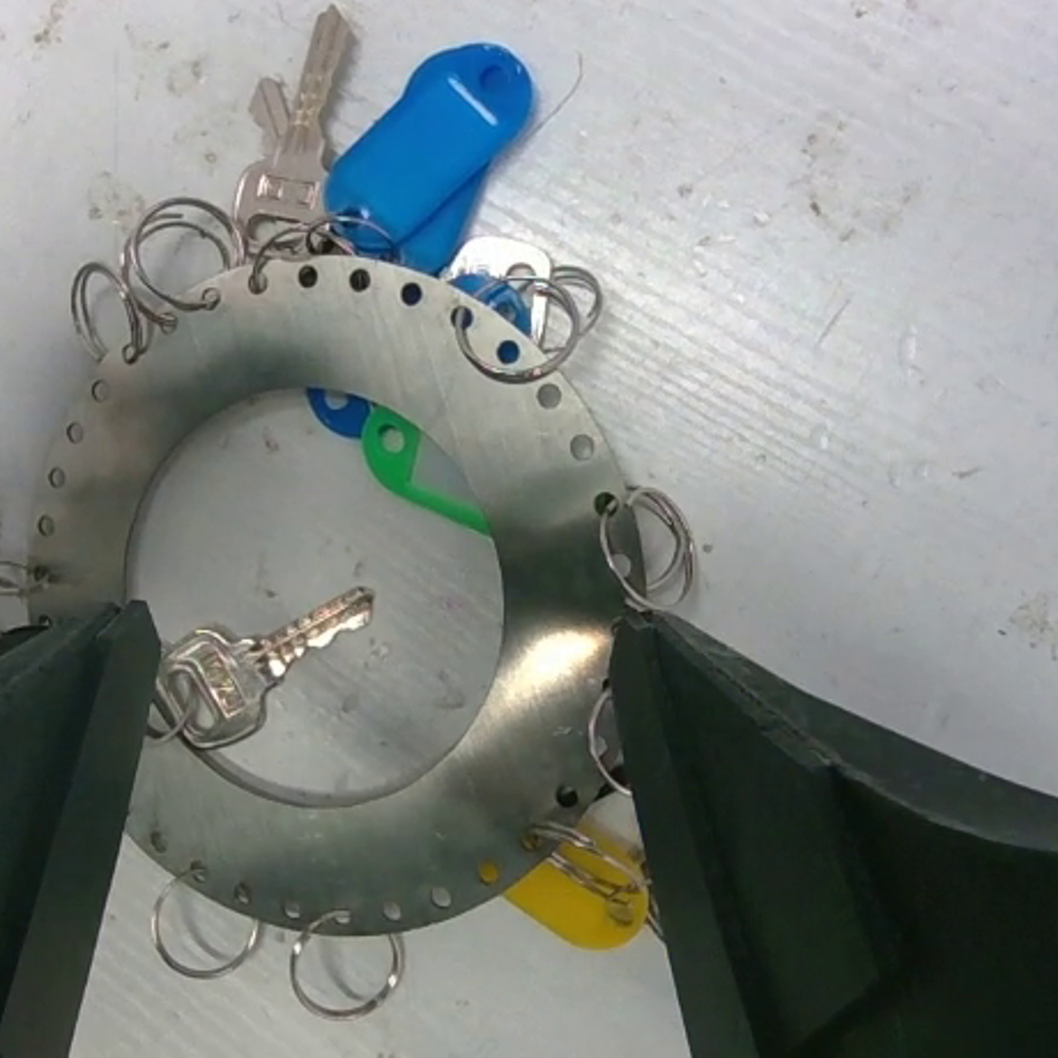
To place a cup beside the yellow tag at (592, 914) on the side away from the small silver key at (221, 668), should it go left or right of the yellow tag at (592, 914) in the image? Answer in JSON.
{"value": "right"}

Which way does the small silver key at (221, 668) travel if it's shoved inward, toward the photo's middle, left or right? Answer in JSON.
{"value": "right"}

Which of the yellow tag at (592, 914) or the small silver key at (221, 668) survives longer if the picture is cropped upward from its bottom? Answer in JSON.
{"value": "the small silver key"}

